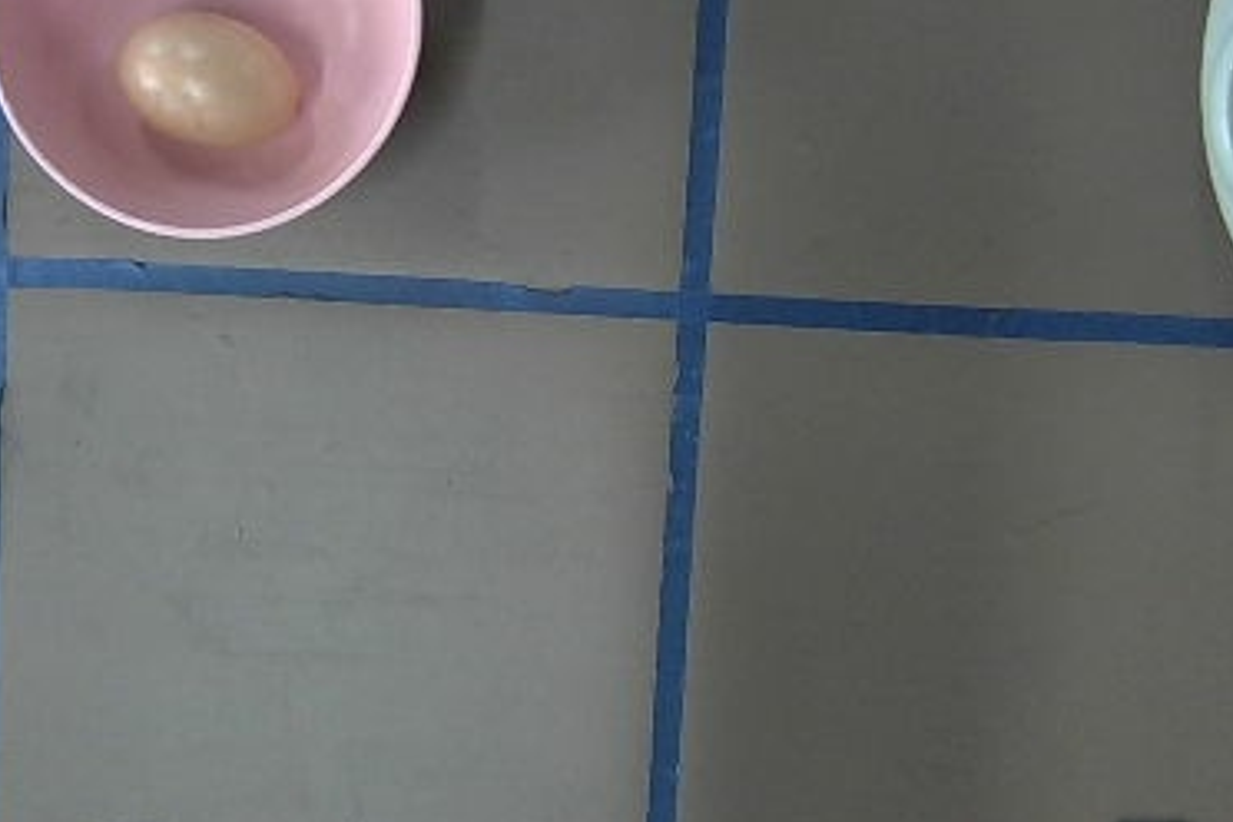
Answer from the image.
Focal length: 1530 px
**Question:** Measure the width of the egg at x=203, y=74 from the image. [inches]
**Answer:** 1.6 in

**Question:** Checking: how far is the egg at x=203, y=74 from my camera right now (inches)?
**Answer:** 19.0 in

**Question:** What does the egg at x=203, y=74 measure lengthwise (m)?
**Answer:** 0.059 m

